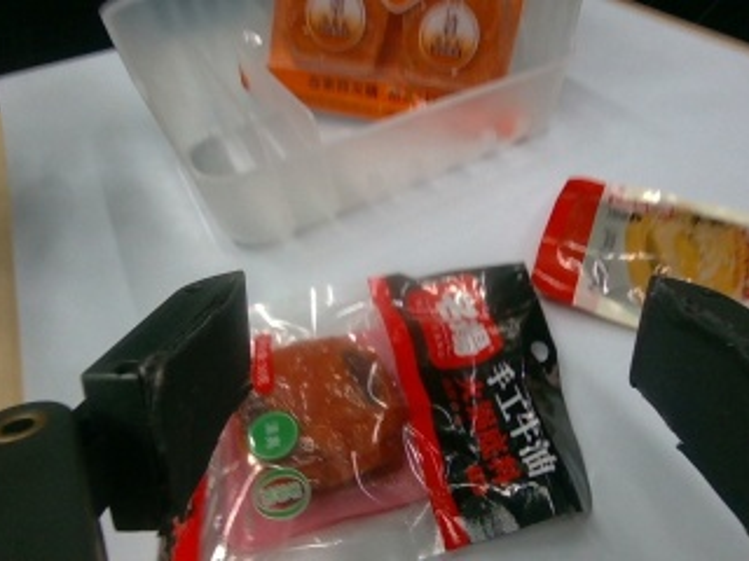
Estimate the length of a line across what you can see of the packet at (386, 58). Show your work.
True size ~ 14.9 cm
Edges: (270, 58), (511, 58)
Size in pixels = 511 - 270 = 241 px
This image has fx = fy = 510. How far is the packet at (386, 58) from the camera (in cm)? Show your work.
Distance from the camera = focal length * true size / size in pixels = 510 * 14.9 / 241 = 31.5 cm
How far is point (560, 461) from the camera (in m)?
0.166
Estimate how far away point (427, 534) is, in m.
0.169
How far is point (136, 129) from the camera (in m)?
0.359
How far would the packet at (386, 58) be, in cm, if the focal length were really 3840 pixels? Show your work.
Distance from the camera = focal length * true size / size in pixels = 3840 * 14.9 / 241 = 237.4 cm
